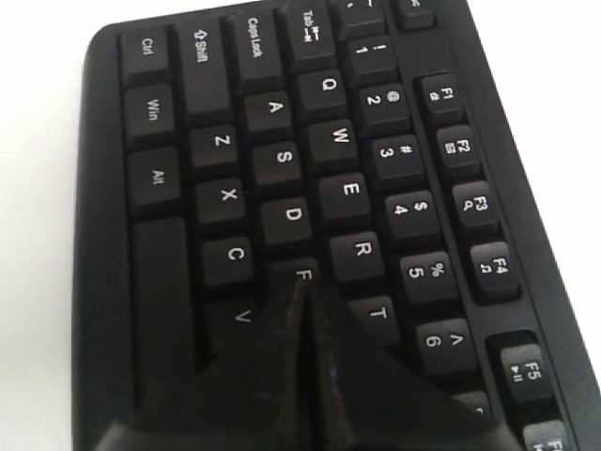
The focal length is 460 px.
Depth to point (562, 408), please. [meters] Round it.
0.12
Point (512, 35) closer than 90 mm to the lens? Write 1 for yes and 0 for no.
0
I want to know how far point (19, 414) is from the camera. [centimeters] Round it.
14
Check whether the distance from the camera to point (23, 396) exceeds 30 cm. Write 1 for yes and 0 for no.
0
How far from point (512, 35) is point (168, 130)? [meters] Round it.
0.14
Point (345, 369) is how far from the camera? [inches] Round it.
3
